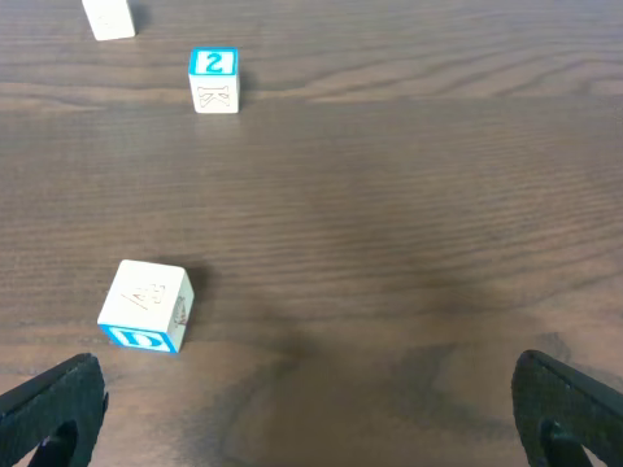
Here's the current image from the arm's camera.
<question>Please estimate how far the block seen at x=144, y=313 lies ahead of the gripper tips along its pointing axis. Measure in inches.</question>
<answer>roughly 2.9 inches</answer>
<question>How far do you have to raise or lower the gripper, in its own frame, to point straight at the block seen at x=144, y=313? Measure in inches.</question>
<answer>1.3 inches down</answer>
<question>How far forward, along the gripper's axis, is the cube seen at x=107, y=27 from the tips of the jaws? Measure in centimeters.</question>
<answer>roughly 28.3 centimeters</answer>
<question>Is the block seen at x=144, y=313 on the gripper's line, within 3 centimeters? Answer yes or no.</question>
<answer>no</answer>
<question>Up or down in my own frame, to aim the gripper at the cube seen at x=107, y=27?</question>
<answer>up</answer>
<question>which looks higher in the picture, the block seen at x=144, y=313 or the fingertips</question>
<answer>the block seen at x=144, y=313</answer>
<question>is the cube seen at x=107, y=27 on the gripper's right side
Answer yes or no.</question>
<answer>no</answer>
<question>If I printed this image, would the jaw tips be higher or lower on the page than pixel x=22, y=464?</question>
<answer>higher</answer>
